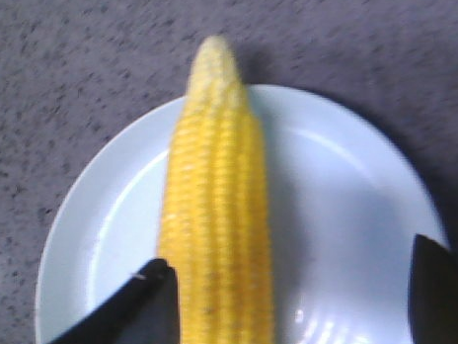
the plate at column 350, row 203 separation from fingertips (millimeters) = 98
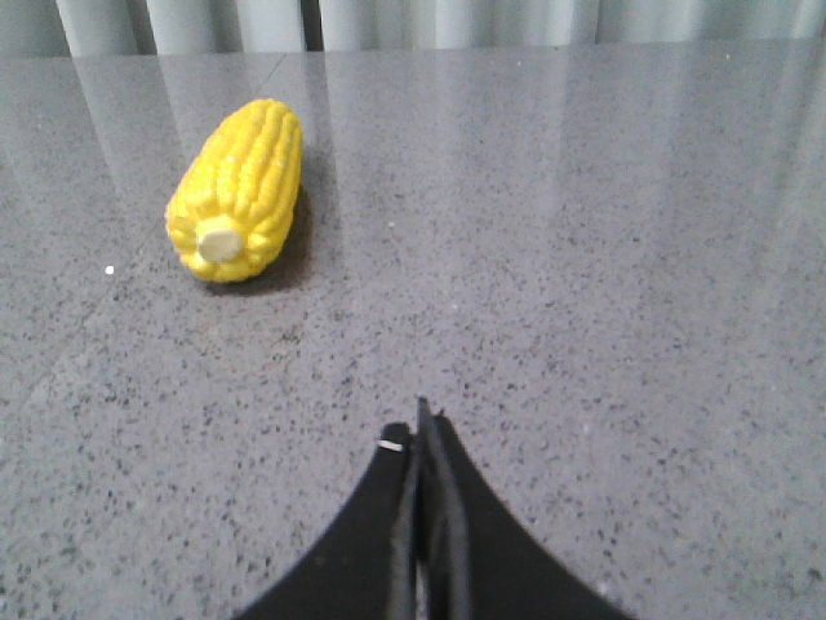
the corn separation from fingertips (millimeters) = 165
